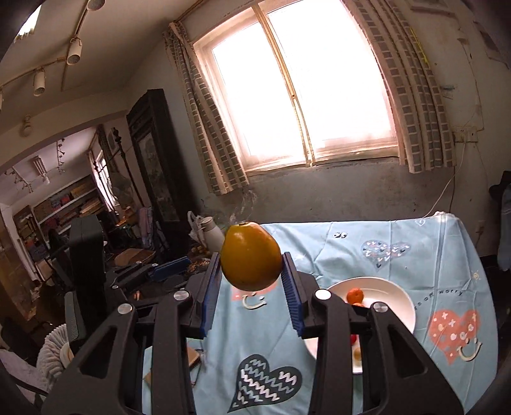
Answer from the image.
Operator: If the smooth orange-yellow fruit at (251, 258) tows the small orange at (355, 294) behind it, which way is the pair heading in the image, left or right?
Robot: Left.
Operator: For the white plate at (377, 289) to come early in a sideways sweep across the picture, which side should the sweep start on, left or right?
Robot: Right.
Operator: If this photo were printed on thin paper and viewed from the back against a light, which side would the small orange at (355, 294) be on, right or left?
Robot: Left.
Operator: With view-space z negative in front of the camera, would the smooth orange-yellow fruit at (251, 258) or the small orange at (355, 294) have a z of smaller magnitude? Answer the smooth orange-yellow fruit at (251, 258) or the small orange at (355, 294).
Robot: The smooth orange-yellow fruit.
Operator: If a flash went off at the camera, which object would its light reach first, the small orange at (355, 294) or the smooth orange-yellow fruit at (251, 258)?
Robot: The smooth orange-yellow fruit.
